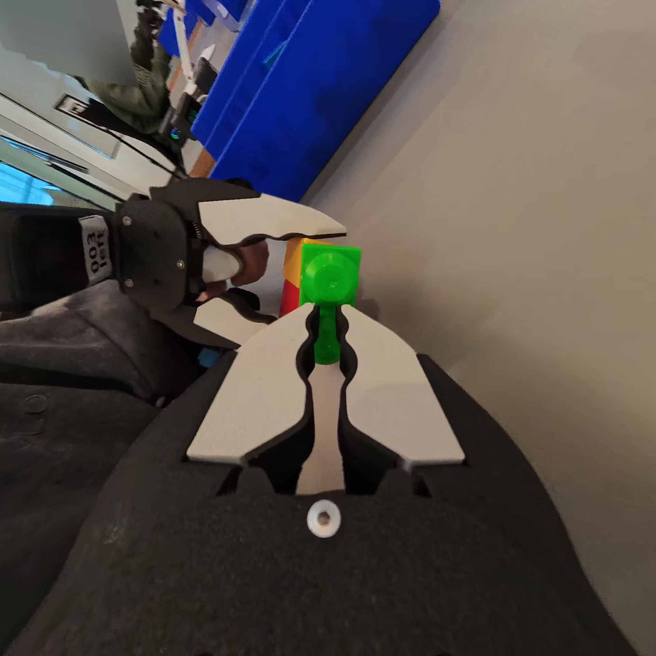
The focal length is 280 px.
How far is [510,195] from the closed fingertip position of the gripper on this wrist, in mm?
147

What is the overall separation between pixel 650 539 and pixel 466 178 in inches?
8.53

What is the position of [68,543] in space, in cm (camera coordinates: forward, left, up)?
(24.9, 23.4, -19.4)

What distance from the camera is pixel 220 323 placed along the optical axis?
0.634 ft

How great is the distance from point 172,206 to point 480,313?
0.20 metres

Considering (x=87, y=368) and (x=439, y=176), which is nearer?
(x=439, y=176)

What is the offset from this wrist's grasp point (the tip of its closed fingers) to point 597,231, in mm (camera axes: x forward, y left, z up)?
(1, -142, 41)

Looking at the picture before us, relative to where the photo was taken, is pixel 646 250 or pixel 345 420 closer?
pixel 345 420

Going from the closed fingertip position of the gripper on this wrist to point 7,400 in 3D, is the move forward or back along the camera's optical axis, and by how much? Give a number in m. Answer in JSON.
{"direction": "forward", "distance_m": 0.151}

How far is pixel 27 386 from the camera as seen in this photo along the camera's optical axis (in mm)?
310

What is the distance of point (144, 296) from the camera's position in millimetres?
191

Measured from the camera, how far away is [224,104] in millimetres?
404

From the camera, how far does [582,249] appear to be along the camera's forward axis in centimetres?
14.7

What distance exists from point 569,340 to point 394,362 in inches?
4.42

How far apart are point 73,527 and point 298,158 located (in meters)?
0.43

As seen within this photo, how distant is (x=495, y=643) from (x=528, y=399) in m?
0.14

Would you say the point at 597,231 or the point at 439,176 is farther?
the point at 439,176

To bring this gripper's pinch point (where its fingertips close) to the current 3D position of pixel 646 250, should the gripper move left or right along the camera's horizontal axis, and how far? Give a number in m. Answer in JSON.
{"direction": "right", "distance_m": 0.152}

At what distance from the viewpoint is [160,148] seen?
1833 millimetres

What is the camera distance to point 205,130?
0.42 meters

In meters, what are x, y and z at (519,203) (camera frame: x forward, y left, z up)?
(0.174, -0.121, 0.079)

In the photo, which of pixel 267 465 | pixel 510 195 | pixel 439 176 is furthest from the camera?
pixel 439 176

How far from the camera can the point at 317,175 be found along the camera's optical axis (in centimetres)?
33.7

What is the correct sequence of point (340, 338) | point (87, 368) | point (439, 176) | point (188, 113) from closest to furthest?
1. point (340, 338)
2. point (439, 176)
3. point (87, 368)
4. point (188, 113)

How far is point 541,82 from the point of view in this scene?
18.6 cm

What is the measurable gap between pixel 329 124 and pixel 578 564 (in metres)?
0.36

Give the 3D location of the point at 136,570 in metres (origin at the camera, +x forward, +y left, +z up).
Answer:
(0.043, 0.030, -0.038)
